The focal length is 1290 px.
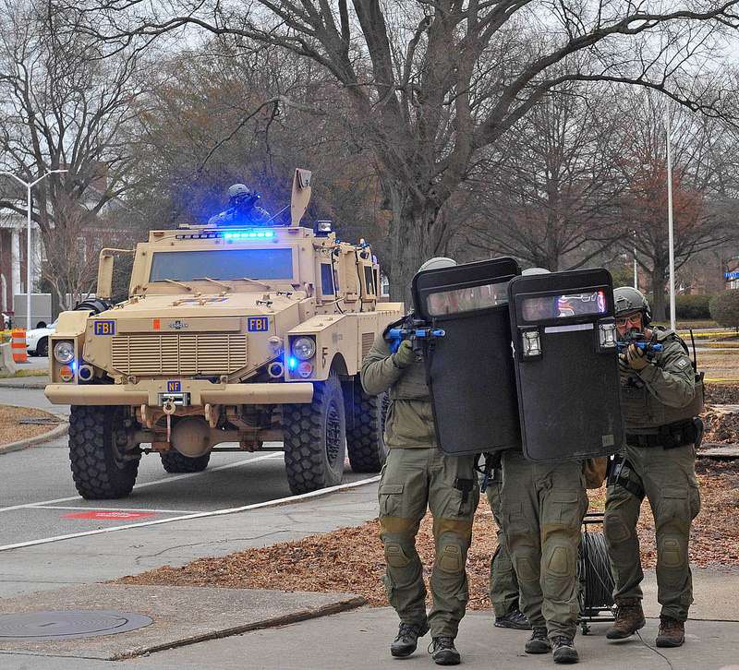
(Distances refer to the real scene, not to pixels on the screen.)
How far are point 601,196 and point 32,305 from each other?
2995cm

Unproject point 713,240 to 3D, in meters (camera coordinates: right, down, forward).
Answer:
(14.50, -3.99, 54.19)

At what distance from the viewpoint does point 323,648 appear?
19.6 ft

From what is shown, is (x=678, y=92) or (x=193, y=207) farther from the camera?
(x=193, y=207)

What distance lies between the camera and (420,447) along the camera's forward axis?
6059 millimetres

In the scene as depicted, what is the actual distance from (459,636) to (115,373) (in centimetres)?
641

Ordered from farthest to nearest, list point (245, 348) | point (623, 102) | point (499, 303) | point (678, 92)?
point (623, 102), point (678, 92), point (245, 348), point (499, 303)

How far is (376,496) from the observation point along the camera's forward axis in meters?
11.7

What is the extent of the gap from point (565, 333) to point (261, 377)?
6381 millimetres

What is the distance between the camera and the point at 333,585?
756 cm

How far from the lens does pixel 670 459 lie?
6.10 m

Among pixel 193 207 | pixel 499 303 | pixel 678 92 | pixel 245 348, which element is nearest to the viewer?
pixel 499 303

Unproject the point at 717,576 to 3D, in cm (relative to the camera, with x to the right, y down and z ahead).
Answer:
(200, 139, 738)

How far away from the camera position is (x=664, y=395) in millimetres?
5871

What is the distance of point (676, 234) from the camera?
171 feet

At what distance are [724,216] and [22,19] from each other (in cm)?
3510

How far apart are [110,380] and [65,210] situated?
38.9 meters

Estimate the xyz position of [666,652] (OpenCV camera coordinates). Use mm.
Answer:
(1328, 1423, 5750)

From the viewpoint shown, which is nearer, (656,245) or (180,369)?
(180,369)

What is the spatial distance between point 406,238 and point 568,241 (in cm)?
1795

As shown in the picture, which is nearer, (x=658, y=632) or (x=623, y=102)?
(x=658, y=632)

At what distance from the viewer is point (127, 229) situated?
43.8 metres

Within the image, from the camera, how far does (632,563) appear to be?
618 centimetres
